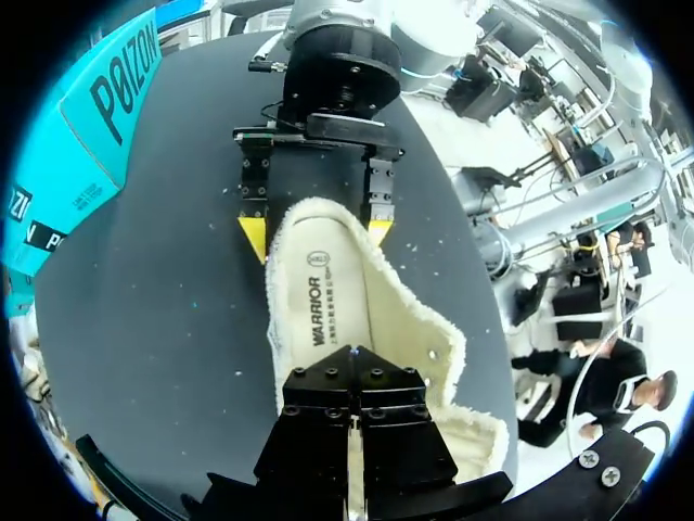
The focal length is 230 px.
Find the distance between the point at <175, 156> and the camera.
a: 0.17m b: 0.35m
Answer:
a: 0.17m
distance camera the point at <175, 331>
a: 0.15m b: 0.28m c: 0.52m d: 0.98m
Answer:
a: 0.15m
If you measured from the camera, would the point at <447, 432> or the point at <410, 355> be closer?
a: the point at <410, 355> b: the point at <447, 432>
Answer:
b: the point at <447, 432>
Is the point at <299, 390> less than 0.099m out from the lens?
a: Yes b: No
Answer:
a: Yes
Range to the point at <386, 228>?
a: 0.18m b: 0.11m
Answer:
a: 0.18m
Check: the point at <434, 375> nearer than 0.2m to camera?
a: Yes b: No
Answer:
a: Yes
In three-dimensional space, how far apart are the point at <410, 355> and the point at <386, 228>?
a: 0.10m b: 0.15m c: 0.24m d: 0.07m
Answer:
a: 0.10m
